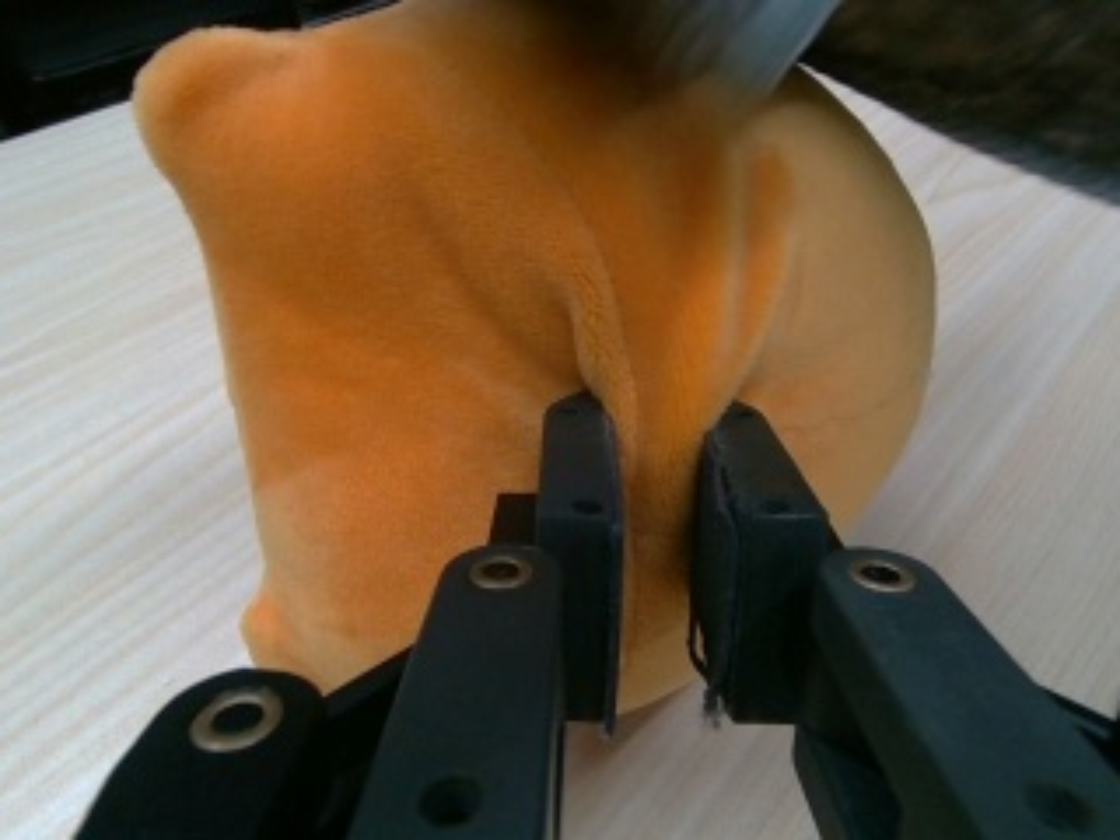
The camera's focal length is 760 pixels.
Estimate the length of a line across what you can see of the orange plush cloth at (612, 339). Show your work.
True size ≈ 12.1 cm
Edges: (233, 396), (932, 292)
Apparent size = sqrt((932 - 233)^2 + (396 - 292)^2) = 707 px
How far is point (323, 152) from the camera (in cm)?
11.5
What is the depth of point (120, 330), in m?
0.243
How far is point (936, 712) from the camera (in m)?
0.055
